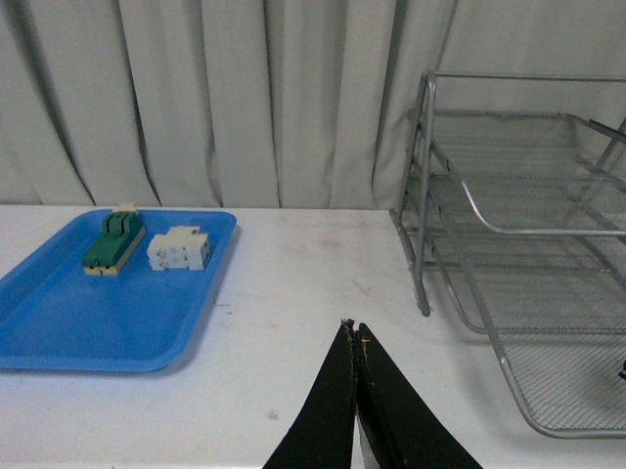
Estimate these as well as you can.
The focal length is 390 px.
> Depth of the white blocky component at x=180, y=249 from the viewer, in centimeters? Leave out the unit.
55.0
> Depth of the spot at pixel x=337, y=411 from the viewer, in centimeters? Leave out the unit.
6.8
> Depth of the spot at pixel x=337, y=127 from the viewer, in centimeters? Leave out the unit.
63.0
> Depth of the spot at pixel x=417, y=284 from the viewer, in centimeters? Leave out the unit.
52.3
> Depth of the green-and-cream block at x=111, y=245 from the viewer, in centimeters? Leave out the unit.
56.3
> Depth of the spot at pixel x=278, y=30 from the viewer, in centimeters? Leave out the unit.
56.3
